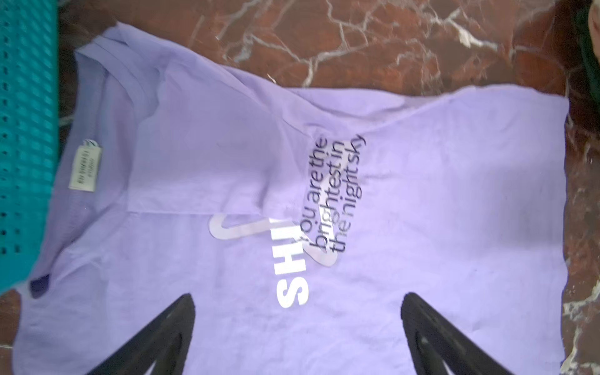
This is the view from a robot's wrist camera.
horizontal and vertical TCP correction for the neck label: 20.1 cm left, then 1.2 cm up
the neck label forward separation from the jaw tips along the tool axis: 12.7 cm
TCP approach offset of the white word: 10.1 cm
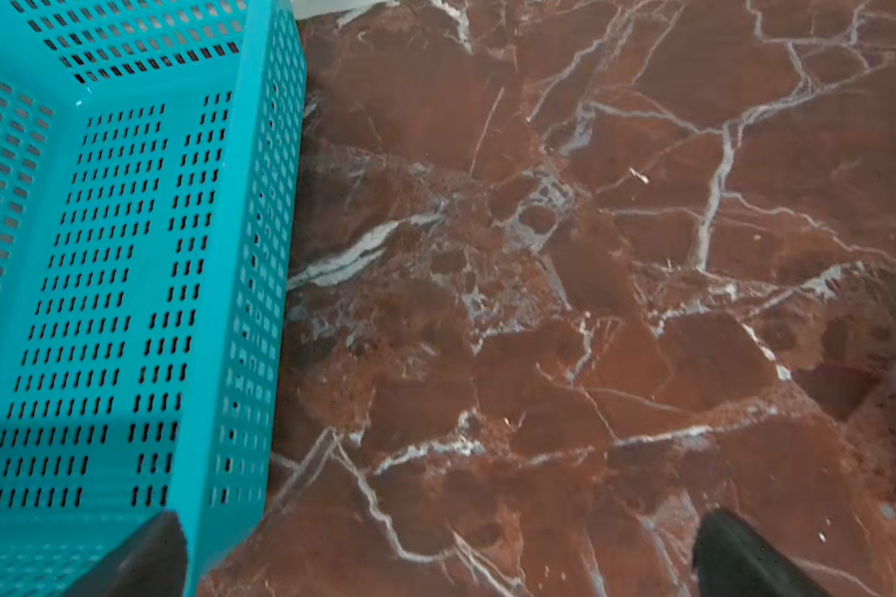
the teal lattice basket seen at (26, 268) forward separation from the jaw tips along the tool axis: 24.9 cm
